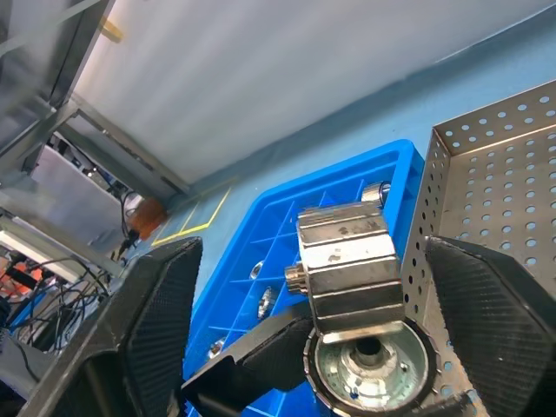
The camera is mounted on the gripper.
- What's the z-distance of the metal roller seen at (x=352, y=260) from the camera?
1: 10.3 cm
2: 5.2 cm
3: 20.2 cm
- 1
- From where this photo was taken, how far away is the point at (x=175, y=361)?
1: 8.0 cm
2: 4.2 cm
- 1
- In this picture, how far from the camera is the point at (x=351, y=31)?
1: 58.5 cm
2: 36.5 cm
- 1
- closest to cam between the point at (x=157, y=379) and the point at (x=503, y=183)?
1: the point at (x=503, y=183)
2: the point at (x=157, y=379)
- 2
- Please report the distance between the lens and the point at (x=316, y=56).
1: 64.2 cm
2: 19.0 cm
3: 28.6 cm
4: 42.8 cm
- 1
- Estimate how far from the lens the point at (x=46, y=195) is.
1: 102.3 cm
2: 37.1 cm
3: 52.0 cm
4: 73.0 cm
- 1
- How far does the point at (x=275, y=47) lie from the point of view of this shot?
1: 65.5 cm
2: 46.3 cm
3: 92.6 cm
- 1
